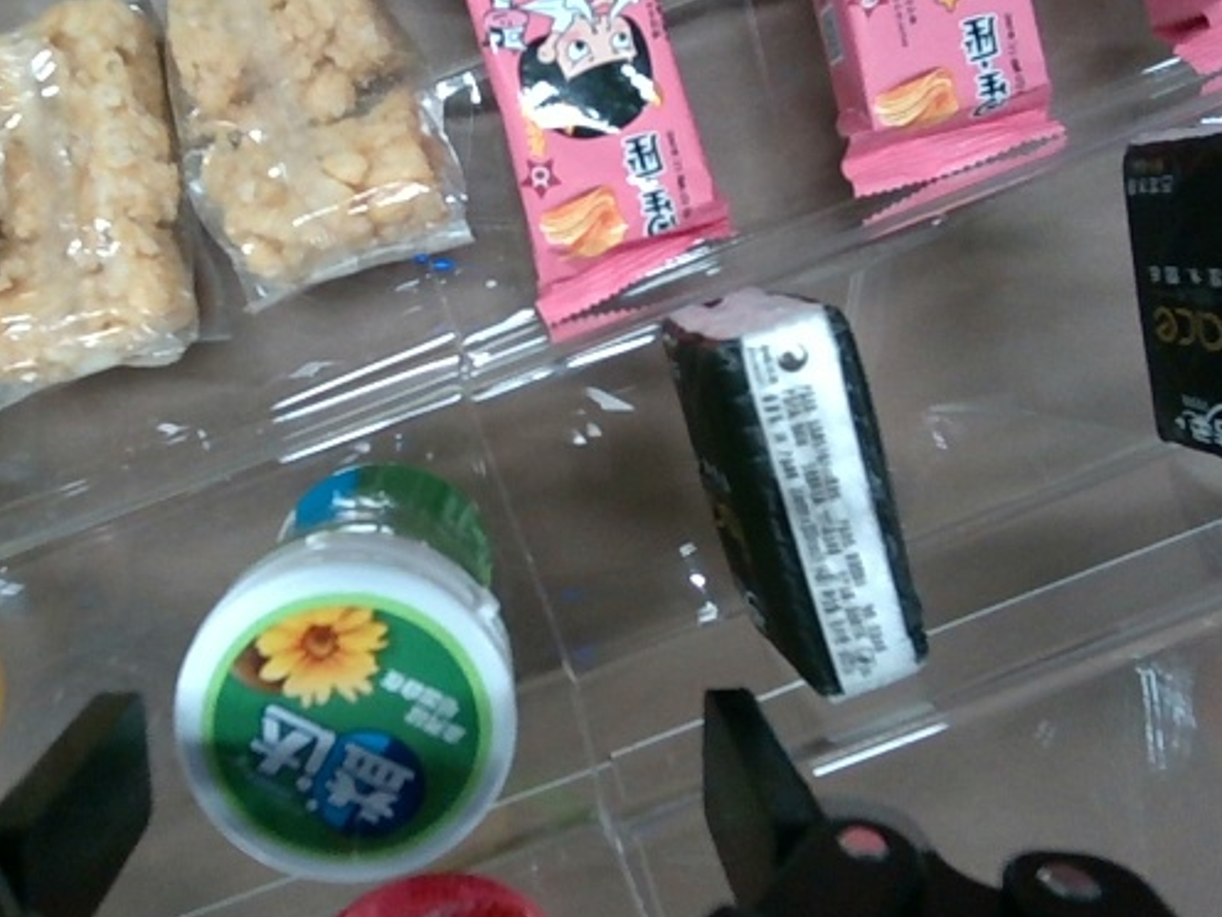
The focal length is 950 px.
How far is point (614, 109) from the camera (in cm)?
24.2
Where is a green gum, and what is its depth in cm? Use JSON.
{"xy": [343, 711], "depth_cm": 14.9}
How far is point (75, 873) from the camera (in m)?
0.115
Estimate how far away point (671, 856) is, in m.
0.333
